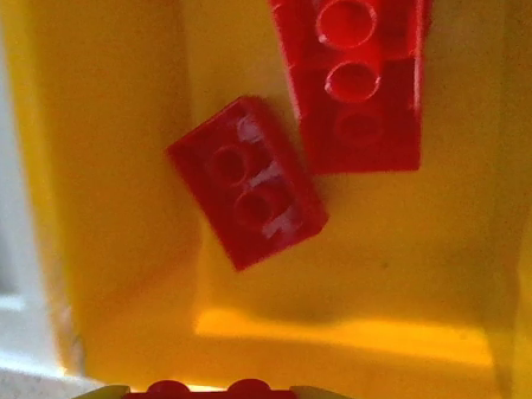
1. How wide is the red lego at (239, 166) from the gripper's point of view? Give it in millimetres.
About 35 mm.
